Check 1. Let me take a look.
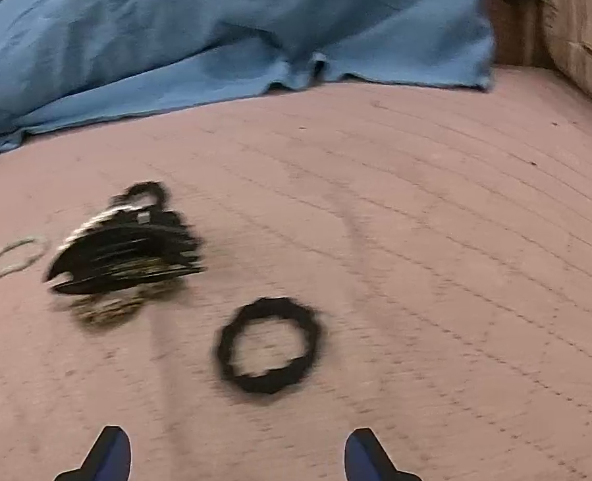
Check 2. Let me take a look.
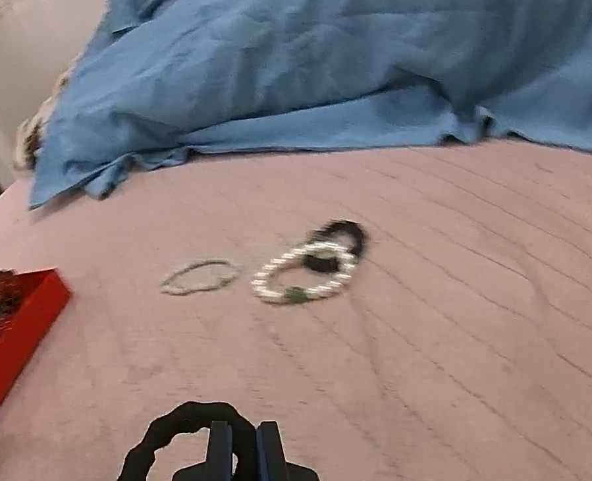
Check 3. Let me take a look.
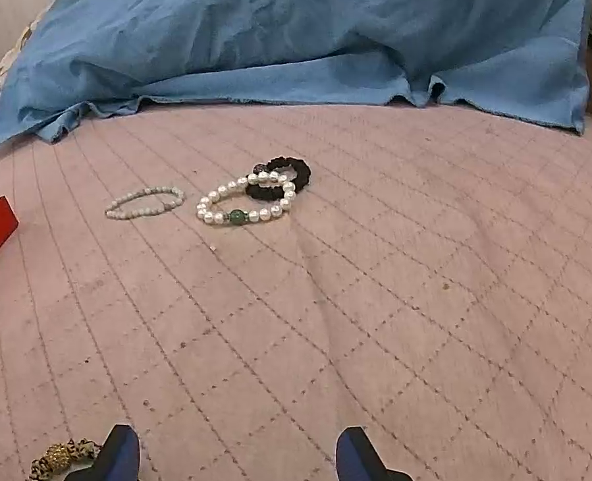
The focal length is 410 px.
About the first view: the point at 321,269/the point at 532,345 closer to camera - The point at 532,345.
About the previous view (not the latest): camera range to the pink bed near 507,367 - 212 mm.
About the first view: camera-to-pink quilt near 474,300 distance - 215 mm.
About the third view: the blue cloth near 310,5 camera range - 483 mm.
